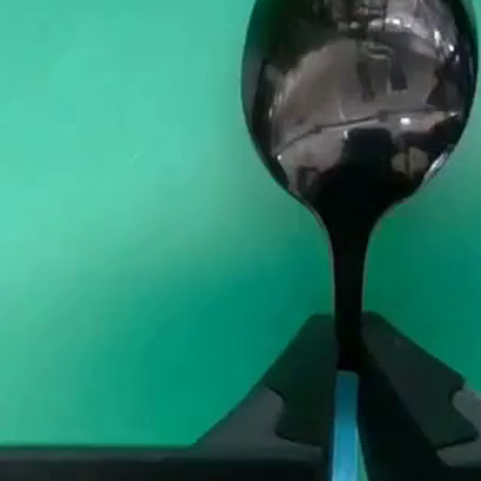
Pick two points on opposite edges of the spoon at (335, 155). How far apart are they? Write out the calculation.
Actual size ≈ 3.1 cm
Opposite edges: (261, 155), (448, 155)
Apparent size = 448 - 261 = 187 px
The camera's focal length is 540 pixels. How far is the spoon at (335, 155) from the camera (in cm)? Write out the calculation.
Distance = focal length × actual size / apparent size = 540 × 3.1 / 187 = 9.0 cm
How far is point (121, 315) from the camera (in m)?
0.113
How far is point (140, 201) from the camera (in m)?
0.110
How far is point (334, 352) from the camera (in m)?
0.084
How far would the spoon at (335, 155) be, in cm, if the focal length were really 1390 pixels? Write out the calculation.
Distance = focal length × actual size / apparent size = 1390 × 3.1 / 187 = 23.0 cm
